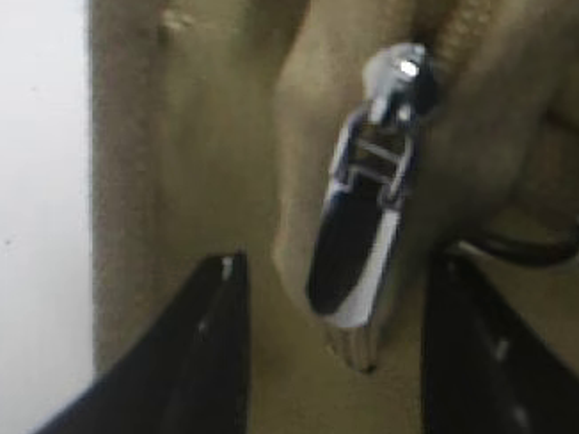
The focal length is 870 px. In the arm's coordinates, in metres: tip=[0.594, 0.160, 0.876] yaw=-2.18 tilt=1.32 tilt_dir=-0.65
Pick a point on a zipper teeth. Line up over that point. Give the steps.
Zipper teeth: pixel (459, 34)
Spot straight below the gripper: (341, 325)
Offset right in the image ≈ 0.004 m
Offset up in the image ≈ 0.000 m
Image right, in the arm's axes = (cos(yaw), sin(yaw)) = (cos(-2.18), sin(-2.18)) = (-0.572, -0.820)
Image up, in the arm's axes = (-sin(yaw), cos(yaw)) = (0.820, -0.572)
Move = offset right × image right + offset up × image up = 0.004 × (-0.572, -0.820) + 0.000 × (0.820, -0.572) = (-0.002, -0.003) m
Goal = tip + move = (0.594, 0.160) + (-0.002, -0.003) = (0.592, 0.157) m
Distance to move = √((-0.002)² + (-0.003)²) = 0.004 m
Lined up before moving (within 0.02 m)? 0.004 < 0.02, so yes
